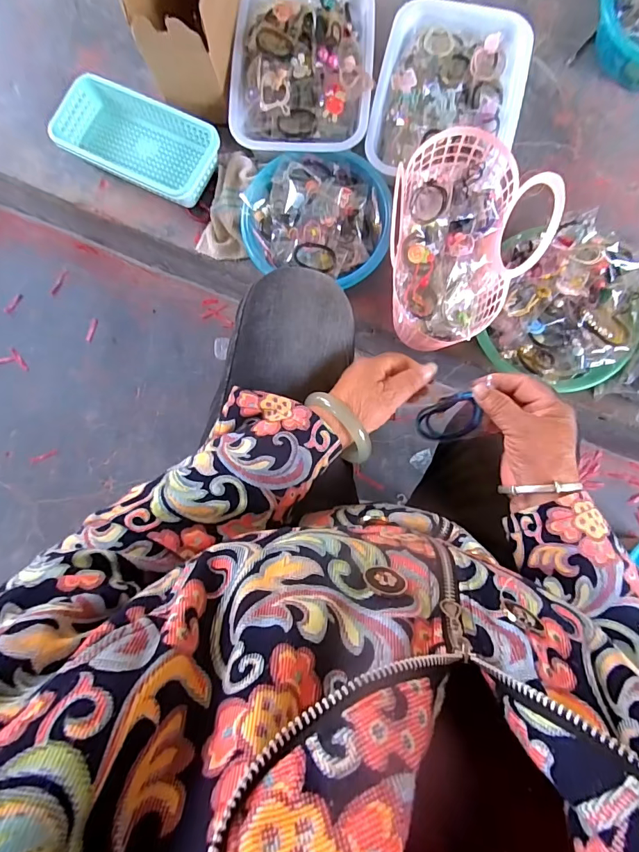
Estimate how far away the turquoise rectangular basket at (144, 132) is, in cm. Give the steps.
Edge pixels: (60, 103), (214, 172)
Actual size: about 27.9 cm
Apparent size = sqrt((214 - 60)^2 + (172 - 103)^2) = 169 px
Focal length: about 420 px
Distance = focal length * actual size / apparent size = 420 * 27.9 / 169 = 69.3 cm
